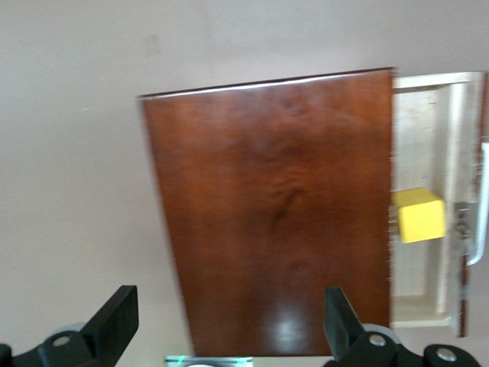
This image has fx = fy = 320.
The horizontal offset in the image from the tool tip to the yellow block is twenty-one centimetres to the right.
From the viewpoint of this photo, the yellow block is thirty-seven centimetres away.
